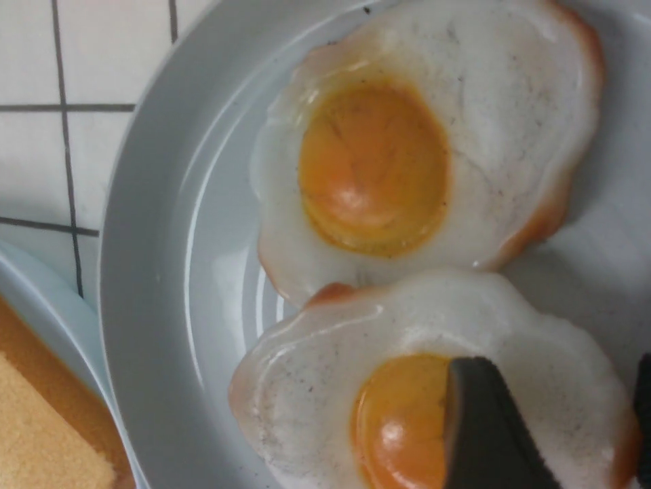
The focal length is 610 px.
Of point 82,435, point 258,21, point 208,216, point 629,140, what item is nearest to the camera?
point 629,140

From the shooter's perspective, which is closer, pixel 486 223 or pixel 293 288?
pixel 486 223

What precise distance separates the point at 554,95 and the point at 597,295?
1.67 inches

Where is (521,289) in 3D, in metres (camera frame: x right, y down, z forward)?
(0.043, 0.010, 0.136)

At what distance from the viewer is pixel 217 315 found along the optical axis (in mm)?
179

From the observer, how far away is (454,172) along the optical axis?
0.129 metres

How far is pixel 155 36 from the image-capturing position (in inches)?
6.79

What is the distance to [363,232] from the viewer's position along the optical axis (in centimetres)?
14.1

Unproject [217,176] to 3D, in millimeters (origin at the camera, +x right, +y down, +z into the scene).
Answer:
(-30, -19, 168)

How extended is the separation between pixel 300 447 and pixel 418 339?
0.040 m

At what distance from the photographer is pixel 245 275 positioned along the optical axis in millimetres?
171

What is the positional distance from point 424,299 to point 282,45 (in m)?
0.070

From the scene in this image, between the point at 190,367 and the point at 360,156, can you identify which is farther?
the point at 190,367

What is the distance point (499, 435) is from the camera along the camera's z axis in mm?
90

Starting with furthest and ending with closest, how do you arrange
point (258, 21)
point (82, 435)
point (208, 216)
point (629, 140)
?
point (82, 435), point (208, 216), point (258, 21), point (629, 140)

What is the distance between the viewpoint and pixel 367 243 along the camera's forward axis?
0.141m

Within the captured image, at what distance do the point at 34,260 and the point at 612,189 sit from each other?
0.180 meters

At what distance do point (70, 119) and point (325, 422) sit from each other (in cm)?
13.0

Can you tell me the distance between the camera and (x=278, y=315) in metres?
0.168

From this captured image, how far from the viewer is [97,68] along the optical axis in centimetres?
18.8

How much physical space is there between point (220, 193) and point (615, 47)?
100mm

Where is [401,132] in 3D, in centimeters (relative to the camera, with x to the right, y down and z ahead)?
(1.6, -2.4, 13.3)
